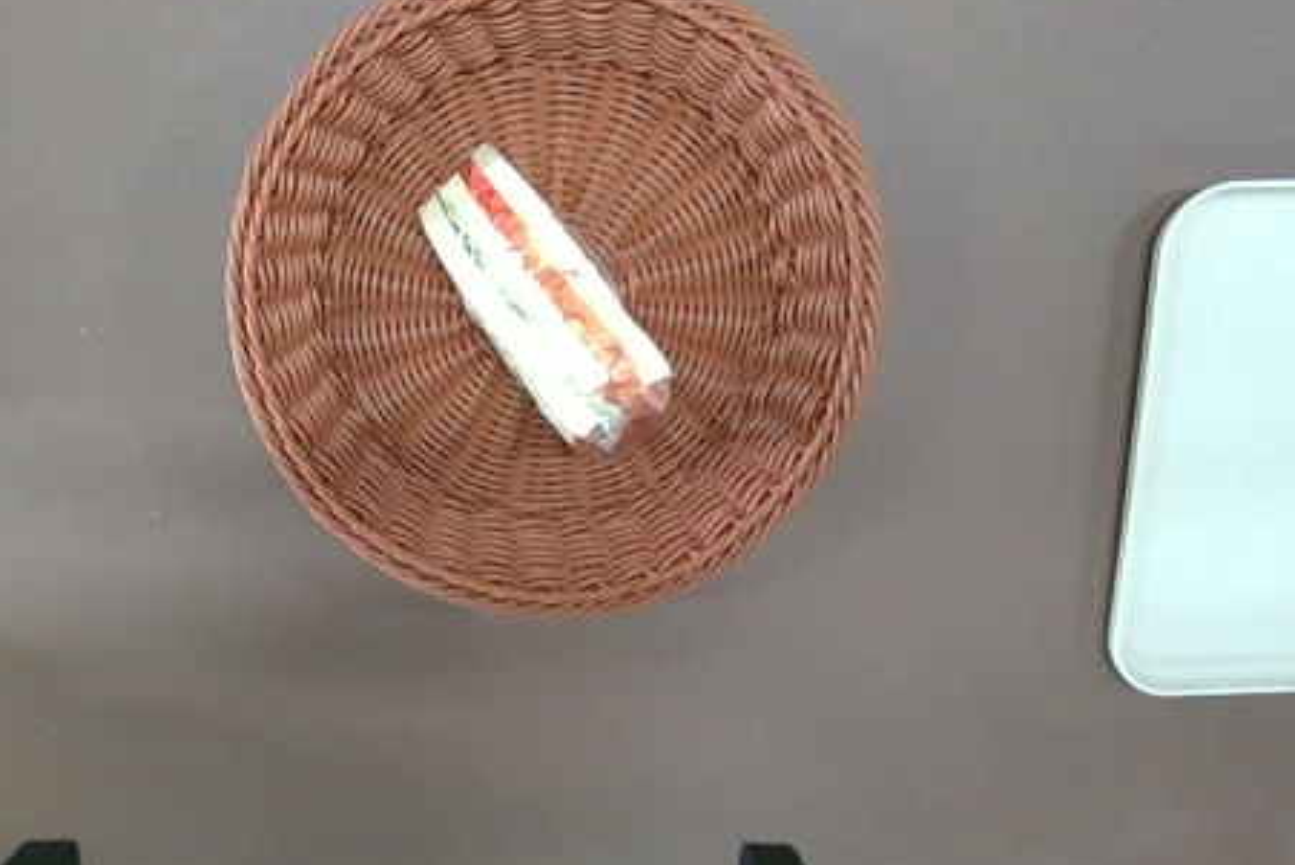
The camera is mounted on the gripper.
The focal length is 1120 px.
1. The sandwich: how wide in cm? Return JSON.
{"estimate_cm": 5.3}
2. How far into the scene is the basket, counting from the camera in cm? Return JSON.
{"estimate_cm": 55.0}
